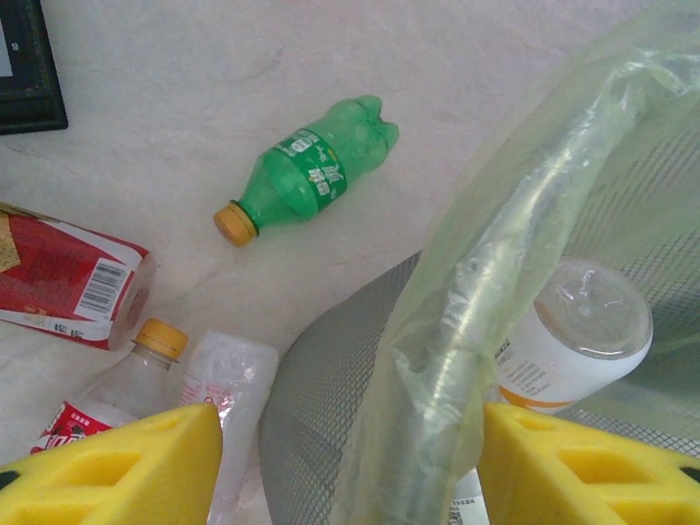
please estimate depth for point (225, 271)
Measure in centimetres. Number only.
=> 33.1
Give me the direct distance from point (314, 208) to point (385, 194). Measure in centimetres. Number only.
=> 9.5
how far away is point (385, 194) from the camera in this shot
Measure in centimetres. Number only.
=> 38.9
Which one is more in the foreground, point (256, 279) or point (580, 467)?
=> point (580, 467)
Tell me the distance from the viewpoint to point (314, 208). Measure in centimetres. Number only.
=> 31.8
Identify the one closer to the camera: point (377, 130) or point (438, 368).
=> point (438, 368)
